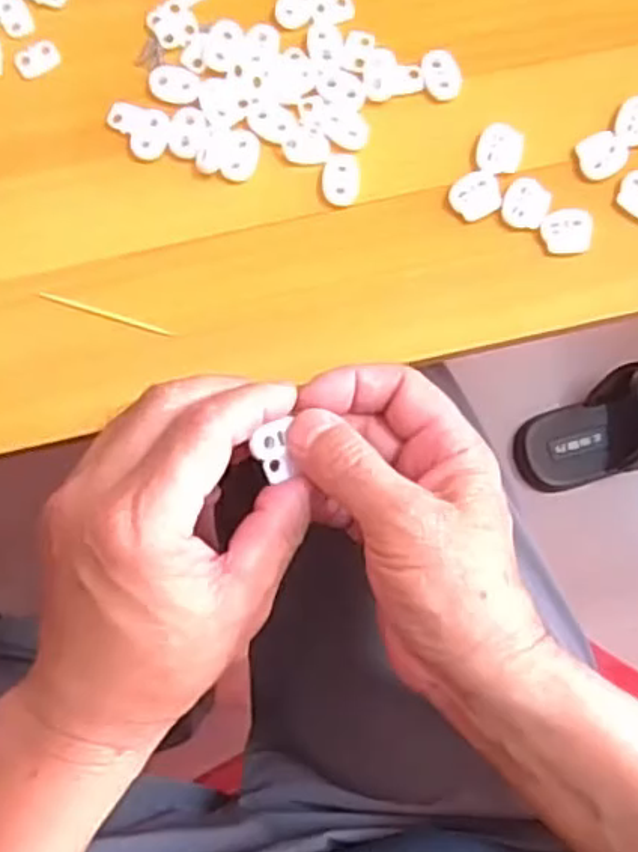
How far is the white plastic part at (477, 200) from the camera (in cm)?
37.6
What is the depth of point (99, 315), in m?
0.369
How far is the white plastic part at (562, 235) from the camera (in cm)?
37.7
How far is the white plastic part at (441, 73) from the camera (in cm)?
38.3
